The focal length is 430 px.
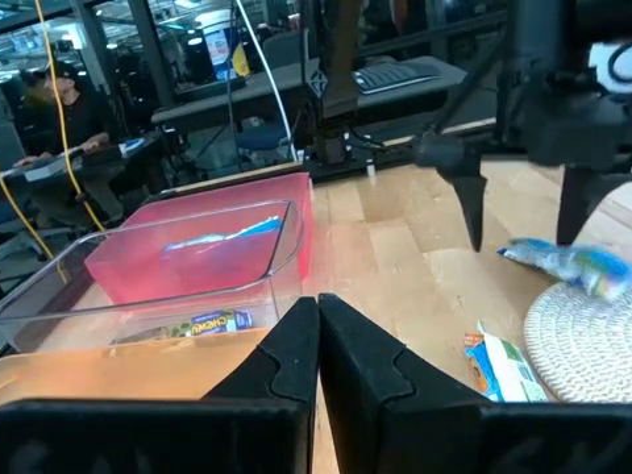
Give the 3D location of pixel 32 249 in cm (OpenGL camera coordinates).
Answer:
(-177.1, -7.8, -250.0)

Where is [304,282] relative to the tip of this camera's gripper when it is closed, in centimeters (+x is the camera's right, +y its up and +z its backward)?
(-1.4, -3.1, -36.6)

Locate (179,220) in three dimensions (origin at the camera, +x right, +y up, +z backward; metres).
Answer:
(-0.160, 0.019, -0.488)

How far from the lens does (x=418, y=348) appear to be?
347 mm

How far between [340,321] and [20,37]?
12.074 ft

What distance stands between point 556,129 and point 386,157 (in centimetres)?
46.5

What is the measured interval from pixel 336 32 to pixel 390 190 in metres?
0.238

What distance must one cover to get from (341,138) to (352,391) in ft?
2.248

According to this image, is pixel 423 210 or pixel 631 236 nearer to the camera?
pixel 631 236

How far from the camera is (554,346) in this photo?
31.1 centimetres

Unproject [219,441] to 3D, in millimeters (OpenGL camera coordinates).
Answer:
(-8, -17, -35)

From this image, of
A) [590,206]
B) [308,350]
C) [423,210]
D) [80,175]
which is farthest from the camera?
[80,175]

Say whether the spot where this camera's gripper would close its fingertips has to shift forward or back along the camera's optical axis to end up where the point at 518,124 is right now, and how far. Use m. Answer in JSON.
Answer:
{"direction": "forward", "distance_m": 0.219}

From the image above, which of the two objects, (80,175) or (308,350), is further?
(80,175)

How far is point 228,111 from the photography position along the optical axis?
103.8cm

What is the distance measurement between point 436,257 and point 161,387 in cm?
30.6

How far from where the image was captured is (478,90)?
0.763 meters

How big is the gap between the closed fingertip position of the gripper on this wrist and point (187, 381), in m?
0.207

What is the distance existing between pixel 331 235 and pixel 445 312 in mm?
219

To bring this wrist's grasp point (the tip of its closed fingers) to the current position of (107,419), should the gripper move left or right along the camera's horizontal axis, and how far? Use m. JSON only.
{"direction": "left", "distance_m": 0.018}

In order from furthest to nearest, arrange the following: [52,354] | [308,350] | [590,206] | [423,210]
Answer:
[423,210] > [590,206] > [52,354] > [308,350]

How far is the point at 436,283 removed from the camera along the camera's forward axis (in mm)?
421

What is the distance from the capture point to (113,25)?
2.814m

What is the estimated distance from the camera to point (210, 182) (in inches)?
32.41

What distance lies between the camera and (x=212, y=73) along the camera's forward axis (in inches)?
49.98

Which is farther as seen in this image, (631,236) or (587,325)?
(631,236)

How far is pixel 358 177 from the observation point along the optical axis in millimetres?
751
